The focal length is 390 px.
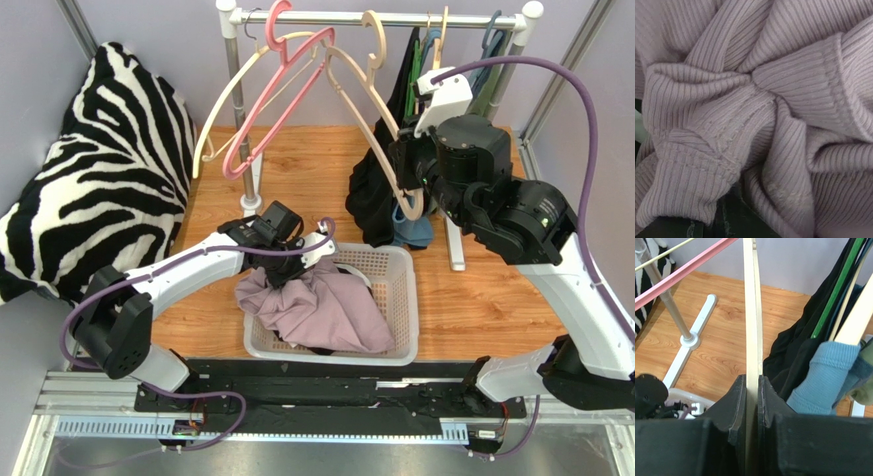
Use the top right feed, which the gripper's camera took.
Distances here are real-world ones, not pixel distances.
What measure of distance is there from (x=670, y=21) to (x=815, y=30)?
4.9cm

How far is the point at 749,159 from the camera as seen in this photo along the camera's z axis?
125mm

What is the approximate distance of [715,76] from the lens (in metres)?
0.124

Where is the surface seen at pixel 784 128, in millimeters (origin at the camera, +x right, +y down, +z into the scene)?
(9, 3, 125)

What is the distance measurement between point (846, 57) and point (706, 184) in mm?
56

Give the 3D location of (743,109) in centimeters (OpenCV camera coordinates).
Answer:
(-0.4, -0.3, 12.0)

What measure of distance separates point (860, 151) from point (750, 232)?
0.056 m

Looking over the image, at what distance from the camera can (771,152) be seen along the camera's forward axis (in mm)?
125

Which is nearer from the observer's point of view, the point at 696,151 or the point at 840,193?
the point at 696,151

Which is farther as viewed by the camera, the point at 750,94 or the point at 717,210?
the point at 750,94

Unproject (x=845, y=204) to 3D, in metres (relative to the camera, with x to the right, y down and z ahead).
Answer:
(0.030, 0.028, 0.131)

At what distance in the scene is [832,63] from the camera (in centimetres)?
11.7

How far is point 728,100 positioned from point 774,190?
3.2 cm

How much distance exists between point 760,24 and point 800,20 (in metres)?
0.013

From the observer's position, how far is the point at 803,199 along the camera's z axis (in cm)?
12.5

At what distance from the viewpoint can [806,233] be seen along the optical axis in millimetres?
126

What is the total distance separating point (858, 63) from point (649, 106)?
67mm

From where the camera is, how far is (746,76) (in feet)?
0.416

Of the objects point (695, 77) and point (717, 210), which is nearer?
point (717, 210)

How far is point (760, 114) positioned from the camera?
0.123 m

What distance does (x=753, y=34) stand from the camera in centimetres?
12.8
